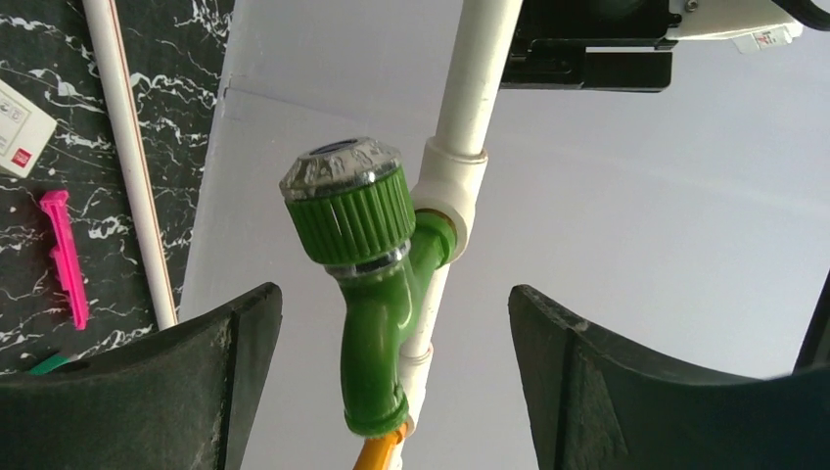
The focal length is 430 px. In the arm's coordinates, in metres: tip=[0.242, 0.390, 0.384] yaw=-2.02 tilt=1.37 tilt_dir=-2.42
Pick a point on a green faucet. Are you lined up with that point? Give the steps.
Green faucet: pixel (378, 284)
Going straight down, the gripper lands at: (393, 289)
Gap right in the picture ~ -0.002 m
Gap up in the picture ~ 0.019 m
Picture right, in the arm's axes = (cos(yaw), sin(yaw)) = (cos(-2.02), sin(-2.02)) = (-0.434, -0.901)
Picture up, in the arm's axes = (-sin(yaw), cos(yaw)) = (0.901, -0.434)
Move = gap right * picture right + gap up * picture up = -0.002 * (-0.434, -0.901) + 0.019 * (0.901, -0.434) = (0.018, -0.006) m
Target = tip + move = (0.242, 0.390) + (0.018, -0.006) = (0.260, 0.384) m
Length of the move = sqrt(0.018**2 + (-0.006)**2) = 0.019 m
Lined up (within 0.02 m)? 0.019 < 0.02, so yes
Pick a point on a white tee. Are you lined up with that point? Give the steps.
White tee: pixel (451, 191)
Going straight down, the gripper lands at: (393, 289)
Gap right in the picture ~ 0.060 m
Gap up in the picture ~ -0.042 m (measured in the arm's xy plane; from this camera angle, the point appears above the landing spot)
Picture right, in the arm's axes = (cos(yaw), sin(yaw)) = (cos(-2.02), sin(-2.02)) = (-0.434, -0.901)
Picture up, in the arm's axes = (-sin(yaw), cos(yaw)) = (0.901, -0.434)
Move = gap right * picture right + gap up * picture up = 0.060 * (-0.434, -0.901) + (-0.042) * (0.901, -0.434) = (-0.064, -0.036) m
Target = tip + move = (0.242, 0.390) + (-0.064, -0.036) = (0.178, 0.354) m
Length of the move = sqrt((-0.064)**2 + (-0.036)**2) = 0.073 m
Lined up (within 0.02 m)? 0.073 >= 0.02, so no
